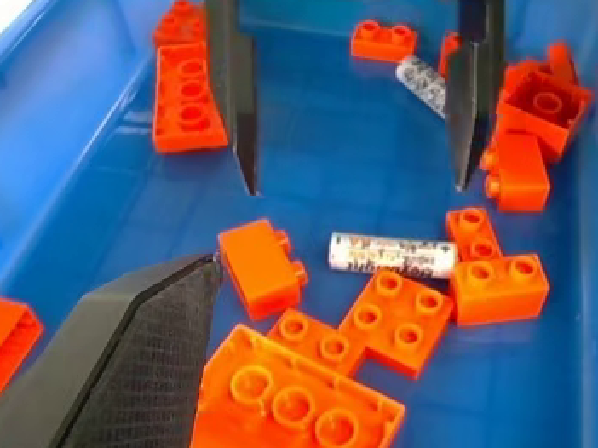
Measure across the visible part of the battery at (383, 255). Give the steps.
True span ~ 4.5 cm
Edges: (329, 251), (456, 262)
Apparent span = sqrt((456 - 329)**2 + (262 - 251)**2) = 127 px
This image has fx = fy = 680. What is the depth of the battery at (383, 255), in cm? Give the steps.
Distance from the camera = focal length * true span / apparent span = 680 * 4.5 / 127 = 24.1 cm
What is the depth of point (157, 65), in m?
0.296
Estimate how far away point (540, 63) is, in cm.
29.7
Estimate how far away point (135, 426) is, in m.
0.070
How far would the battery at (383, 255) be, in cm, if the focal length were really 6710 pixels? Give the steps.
Distance from the camera = focal length * true span / apparent span = 6710 * 4.5 / 127 = 237.8 cm
